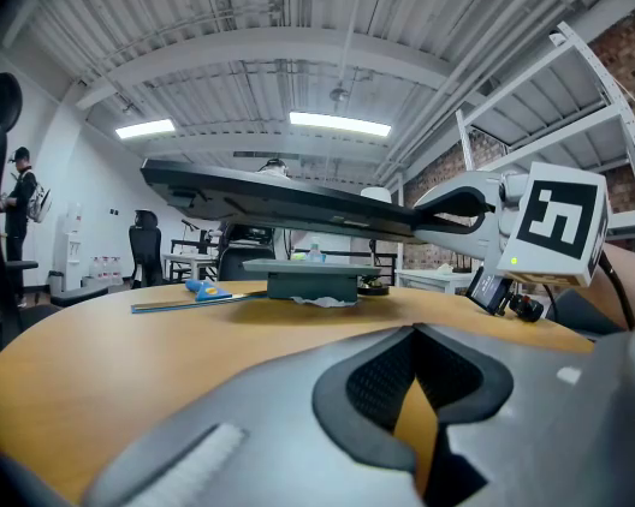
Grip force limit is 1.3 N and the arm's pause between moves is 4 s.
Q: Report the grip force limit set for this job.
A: The grip force limit is 1.3 N.
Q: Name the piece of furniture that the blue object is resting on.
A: The blue object is resting on a round wooden-topped table.
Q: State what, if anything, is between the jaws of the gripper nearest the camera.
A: Nothing is held between the jaws of the nearest gripper.
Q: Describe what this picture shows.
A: A wide-angle view of a workspace shows grippers around a round wooden table with a few items on it, with office chairs and a person wearing a backpack in the background.
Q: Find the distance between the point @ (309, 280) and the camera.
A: 0.42 metres
